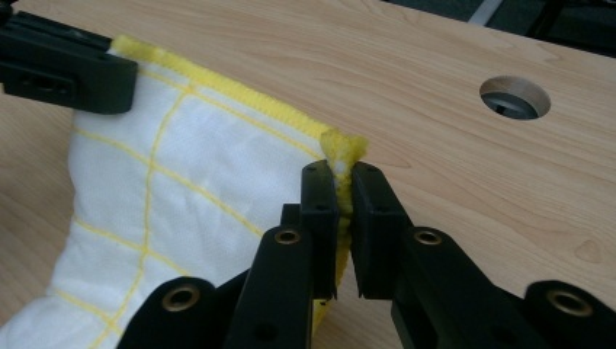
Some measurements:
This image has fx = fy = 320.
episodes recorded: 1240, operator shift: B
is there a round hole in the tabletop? Yes, there is
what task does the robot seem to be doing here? Holding or folding a cloth
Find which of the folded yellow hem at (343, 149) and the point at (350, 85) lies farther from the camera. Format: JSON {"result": "point at (350, 85)"}
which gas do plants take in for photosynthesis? Plants take in carbon dioxide for photosynthesis.
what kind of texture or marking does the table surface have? The table has a light brown wood grain.
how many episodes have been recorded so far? 1240 episodes have been recorded so far.
